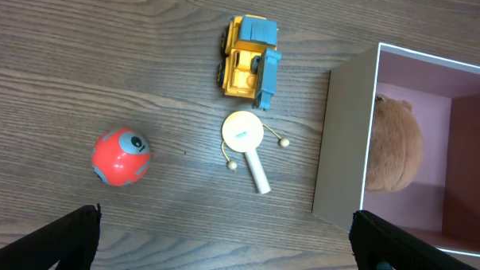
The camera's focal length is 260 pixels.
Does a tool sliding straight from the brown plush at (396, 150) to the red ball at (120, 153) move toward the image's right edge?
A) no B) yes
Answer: A) no
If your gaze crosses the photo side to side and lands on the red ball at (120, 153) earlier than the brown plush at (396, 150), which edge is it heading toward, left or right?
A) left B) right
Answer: B) right
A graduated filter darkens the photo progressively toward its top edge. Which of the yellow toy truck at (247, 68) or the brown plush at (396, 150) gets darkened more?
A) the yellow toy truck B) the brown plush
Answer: A) the yellow toy truck
